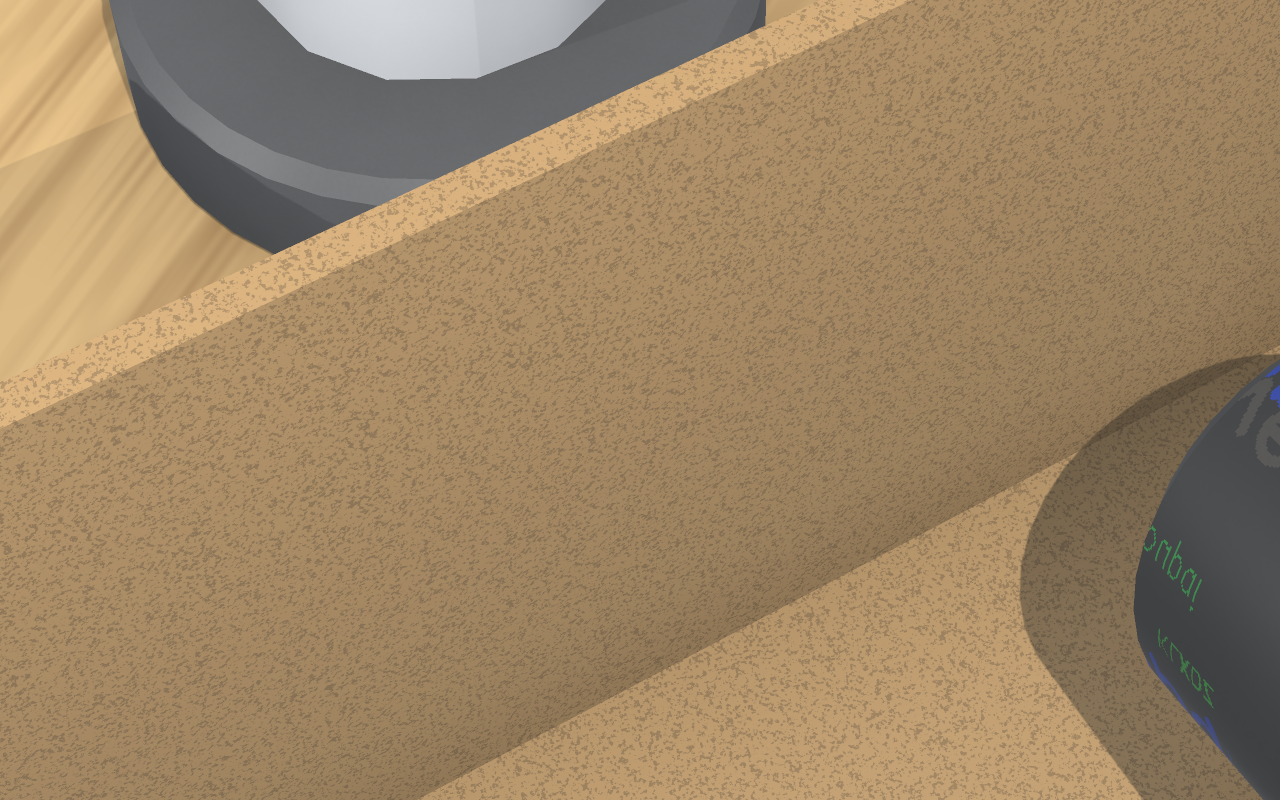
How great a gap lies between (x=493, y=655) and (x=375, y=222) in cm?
12.9

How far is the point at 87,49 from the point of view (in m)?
0.681

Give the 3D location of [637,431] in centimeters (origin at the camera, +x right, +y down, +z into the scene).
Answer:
(0.0, 0.5, 51.7)

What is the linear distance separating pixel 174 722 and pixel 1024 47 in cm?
17.6

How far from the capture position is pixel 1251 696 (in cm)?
44.8

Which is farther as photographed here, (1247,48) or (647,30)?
(647,30)

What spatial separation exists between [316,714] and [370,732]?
0.018 m

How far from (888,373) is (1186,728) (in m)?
0.095

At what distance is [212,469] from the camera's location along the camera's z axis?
45.8 cm

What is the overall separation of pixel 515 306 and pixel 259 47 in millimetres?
186

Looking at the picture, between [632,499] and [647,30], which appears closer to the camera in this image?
[632,499]

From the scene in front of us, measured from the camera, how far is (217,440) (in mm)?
453

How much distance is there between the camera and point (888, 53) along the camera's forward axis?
0.471m

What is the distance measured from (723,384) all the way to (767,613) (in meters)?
0.088

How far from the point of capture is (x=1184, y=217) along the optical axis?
564mm

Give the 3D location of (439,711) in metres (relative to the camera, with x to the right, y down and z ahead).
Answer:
(-0.036, 0.056, 0.554)

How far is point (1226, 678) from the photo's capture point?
0.453 m

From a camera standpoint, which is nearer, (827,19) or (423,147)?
(827,19)

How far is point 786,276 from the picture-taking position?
19.86 inches

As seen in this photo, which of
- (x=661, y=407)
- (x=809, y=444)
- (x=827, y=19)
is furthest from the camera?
(x=809, y=444)

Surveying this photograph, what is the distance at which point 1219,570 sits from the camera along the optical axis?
0.453 m

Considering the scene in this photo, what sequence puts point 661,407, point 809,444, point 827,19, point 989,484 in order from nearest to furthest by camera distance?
point 827,19, point 661,407, point 809,444, point 989,484

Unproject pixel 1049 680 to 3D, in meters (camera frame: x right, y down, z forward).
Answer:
(0.078, 0.053, 0.588)
